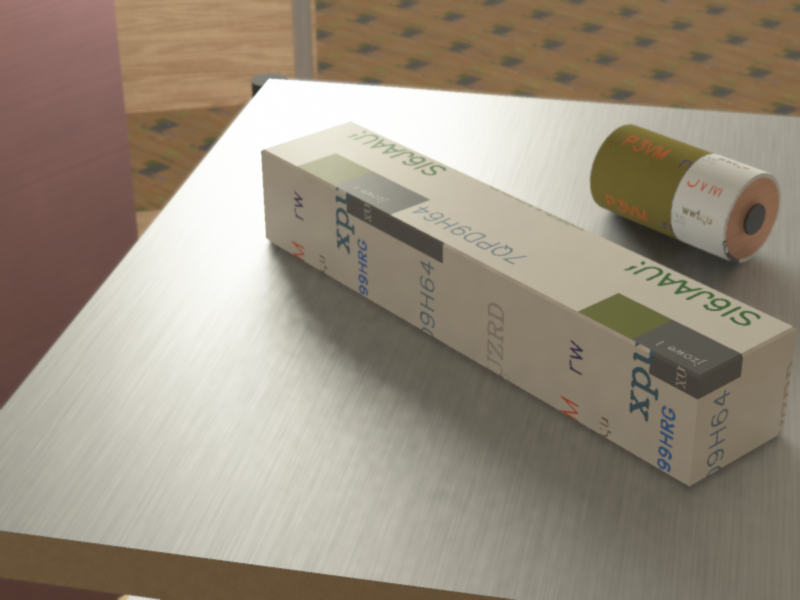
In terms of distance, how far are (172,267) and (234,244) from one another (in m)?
0.027

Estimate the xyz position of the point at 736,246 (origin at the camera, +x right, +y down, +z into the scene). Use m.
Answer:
(0.116, -0.019, 0.535)

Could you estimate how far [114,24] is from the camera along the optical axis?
121.6 centimetres

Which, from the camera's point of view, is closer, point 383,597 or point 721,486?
point 383,597

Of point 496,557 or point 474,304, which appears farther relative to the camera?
point 474,304

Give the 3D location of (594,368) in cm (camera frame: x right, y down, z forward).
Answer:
(5.6, 2.0, 44.1)

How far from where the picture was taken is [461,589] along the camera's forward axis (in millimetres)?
390

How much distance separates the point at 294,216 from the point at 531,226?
0.095m

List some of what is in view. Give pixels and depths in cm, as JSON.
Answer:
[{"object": "battery", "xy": [686, 192], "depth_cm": 53.6}]

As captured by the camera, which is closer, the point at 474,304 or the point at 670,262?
the point at 474,304

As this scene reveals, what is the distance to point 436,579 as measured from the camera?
0.393 m

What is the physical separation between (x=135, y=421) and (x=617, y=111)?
0.965 feet

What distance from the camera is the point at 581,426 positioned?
1.489 ft

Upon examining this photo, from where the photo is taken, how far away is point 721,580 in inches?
15.43

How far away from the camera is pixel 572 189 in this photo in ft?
1.960

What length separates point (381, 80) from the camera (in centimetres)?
410.5

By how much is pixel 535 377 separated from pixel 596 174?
124mm

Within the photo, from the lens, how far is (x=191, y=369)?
484 mm
